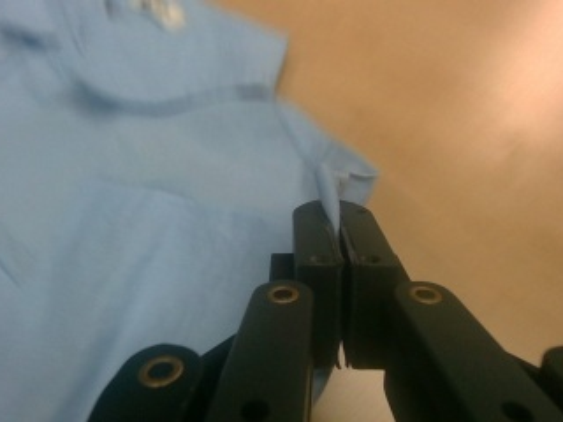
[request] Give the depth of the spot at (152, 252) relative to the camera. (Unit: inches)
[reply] Around 5.2 inches.
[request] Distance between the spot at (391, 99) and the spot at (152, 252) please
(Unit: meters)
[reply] That's roughly 0.123 meters.
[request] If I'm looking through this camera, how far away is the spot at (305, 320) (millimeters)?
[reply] Estimated at 64 millimeters.
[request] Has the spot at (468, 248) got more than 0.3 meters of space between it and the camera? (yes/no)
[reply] No.
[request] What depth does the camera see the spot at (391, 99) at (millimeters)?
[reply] I'd estimate 174 millimeters.
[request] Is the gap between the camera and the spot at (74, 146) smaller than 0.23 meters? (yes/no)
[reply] Yes.
